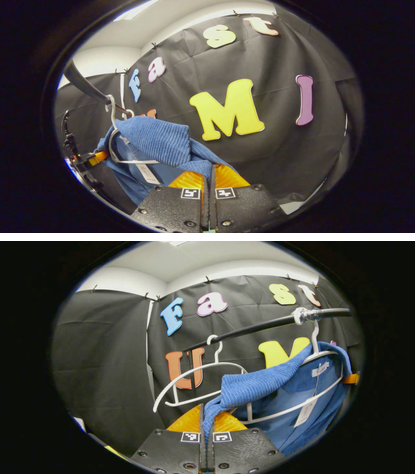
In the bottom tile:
Query: Which would the camera see as farther away: the blue ribbed garment @ (x=259, y=386) or the black rail @ (x=253, y=329)? Return JSON.
Result: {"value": "black rail"}
Query: Does the point at (x=158, y=305) appear closer to the camera than the point at (x=193, y=293) in this picture? Return JSON.
Result: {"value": false}
Query: Looking at this photo, what's the depth of the point at (x=187, y=283), in cm? No need to be exact. Return JSON.
Result: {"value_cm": 120}
Query: Based on this photo, what's the distance between the blue ribbed garment @ (x=259, y=386) and the black rail @ (x=253, y=329), in cm? No need to be exact. Return JSON.
Result: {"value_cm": 13}
Query: Could you estimate how far the point at (x=135, y=349) is from the camera, in cm? No need to be exact. Return JSON.
Result: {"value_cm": 63}
Query: From where the camera sits, does the point at (x=268, y=358) lie nearer than the point at (x=239, y=307)? Return JSON.
Result: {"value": true}
Query: I'm wondering how far the point at (x=239, y=307) is from the point at (x=193, y=293). Measure in cm. No need to be exact. Return JSON.
Result: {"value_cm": 40}
Query: Looking at this photo, what's the depth of the point at (x=136, y=320), in cm? No need to be exact. Return JSON.
Result: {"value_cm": 64}
